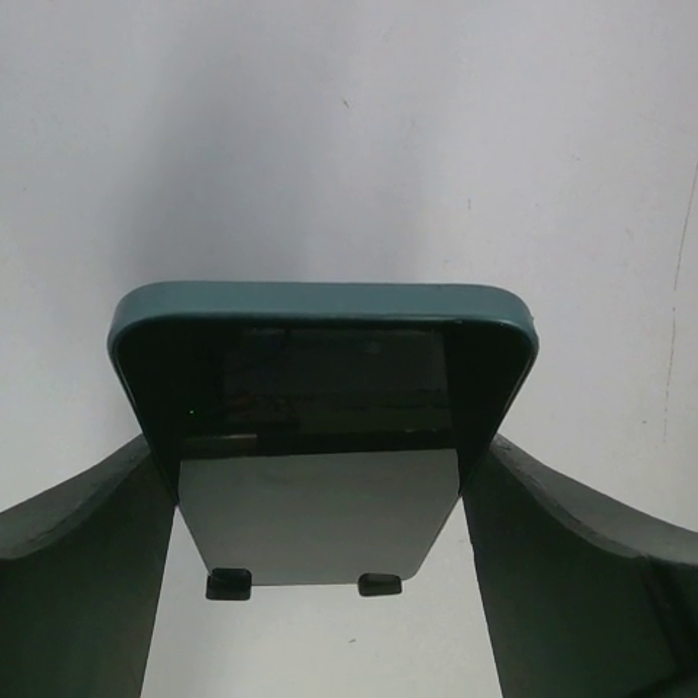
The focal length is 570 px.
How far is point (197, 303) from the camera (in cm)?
8.3
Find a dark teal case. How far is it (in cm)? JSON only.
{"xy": [322, 365], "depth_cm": 9.4}
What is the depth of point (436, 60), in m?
0.256
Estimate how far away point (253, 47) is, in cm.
24.9
